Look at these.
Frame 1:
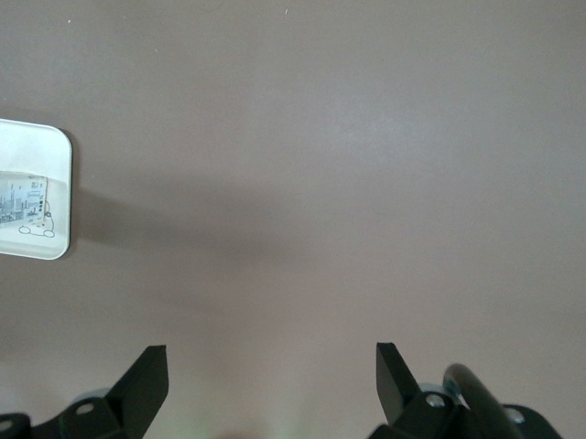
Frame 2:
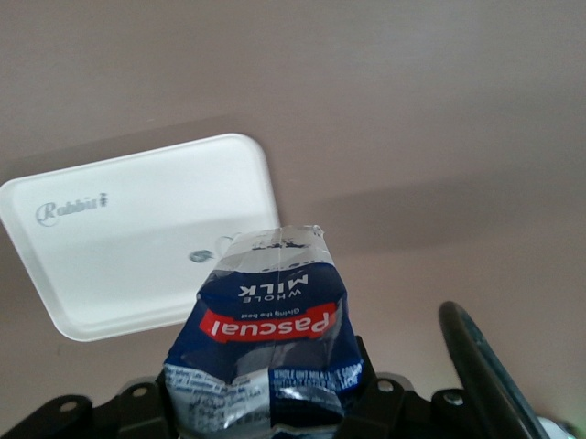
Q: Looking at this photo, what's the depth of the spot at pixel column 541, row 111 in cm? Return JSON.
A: {"result_cm": 41.3}
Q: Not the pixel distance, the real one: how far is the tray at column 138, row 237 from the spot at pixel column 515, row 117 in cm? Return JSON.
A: {"result_cm": 46.8}
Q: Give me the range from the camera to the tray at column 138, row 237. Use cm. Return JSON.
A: {"result_cm": 42.2}
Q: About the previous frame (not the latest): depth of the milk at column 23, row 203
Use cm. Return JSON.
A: {"result_cm": 52.7}
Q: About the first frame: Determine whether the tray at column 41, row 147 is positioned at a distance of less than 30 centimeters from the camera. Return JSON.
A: {"result": false}
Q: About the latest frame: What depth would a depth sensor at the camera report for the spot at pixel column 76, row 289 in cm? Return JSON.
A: {"result_cm": 44.0}
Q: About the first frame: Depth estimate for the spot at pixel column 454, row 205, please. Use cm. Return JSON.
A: {"result_cm": 56.5}
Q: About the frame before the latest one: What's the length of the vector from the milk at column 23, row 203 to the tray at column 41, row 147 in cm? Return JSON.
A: {"result_cm": 9.5}
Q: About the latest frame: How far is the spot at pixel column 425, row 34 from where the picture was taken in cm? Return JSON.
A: {"result_cm": 37.8}
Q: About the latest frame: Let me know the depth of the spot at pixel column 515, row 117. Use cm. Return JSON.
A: {"result_cm": 41.3}
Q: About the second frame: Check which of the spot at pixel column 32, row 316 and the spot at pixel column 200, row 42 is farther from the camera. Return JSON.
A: {"result": "spot at pixel column 32, row 316"}
